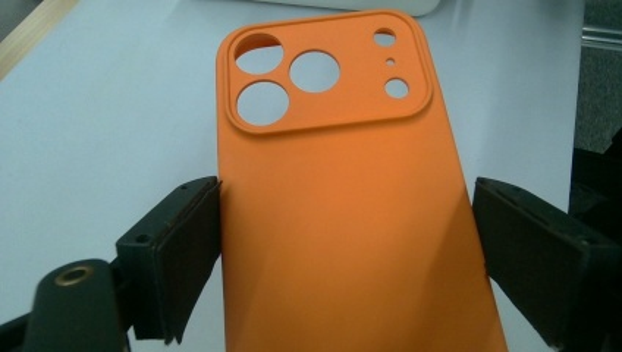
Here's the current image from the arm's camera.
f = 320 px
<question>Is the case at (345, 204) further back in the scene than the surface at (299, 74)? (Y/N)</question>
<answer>N</answer>
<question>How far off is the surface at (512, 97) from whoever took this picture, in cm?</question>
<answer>23.0 cm</answer>
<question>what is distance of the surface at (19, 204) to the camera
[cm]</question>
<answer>25.4 cm</answer>
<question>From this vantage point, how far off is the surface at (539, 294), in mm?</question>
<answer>64 mm</answer>
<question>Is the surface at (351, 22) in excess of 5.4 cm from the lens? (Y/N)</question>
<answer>Y</answer>
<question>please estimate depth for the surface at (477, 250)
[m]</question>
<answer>0.083 m</answer>
